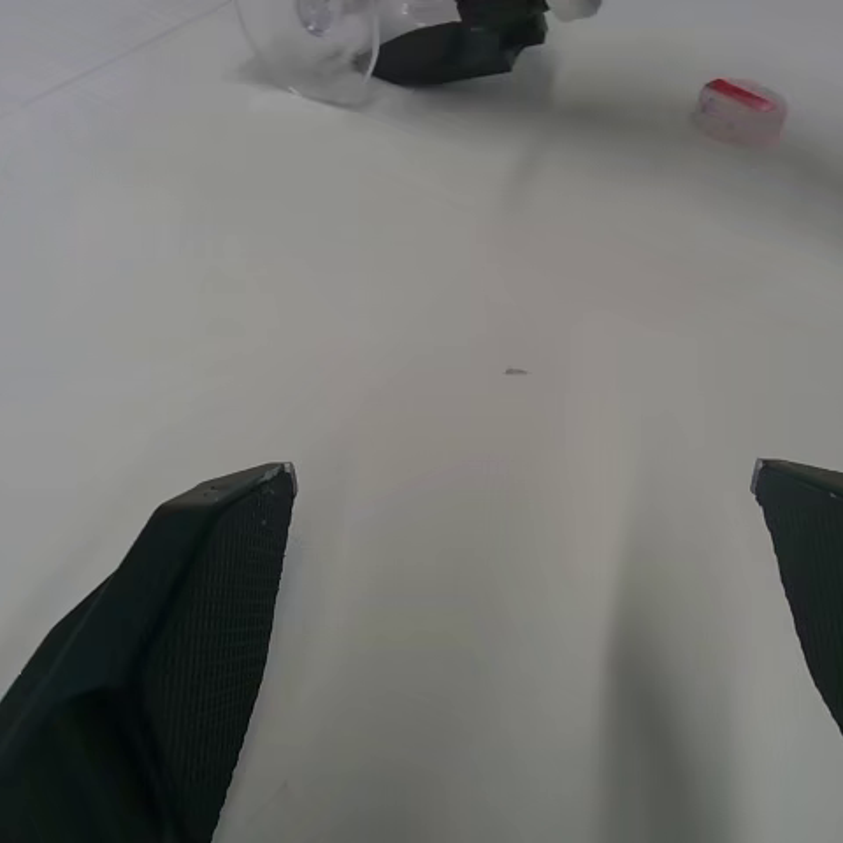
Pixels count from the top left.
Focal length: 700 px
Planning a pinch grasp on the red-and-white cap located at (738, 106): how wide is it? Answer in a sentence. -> The breadth of the red-and-white cap located at (738, 106) is about 40 millimeters.
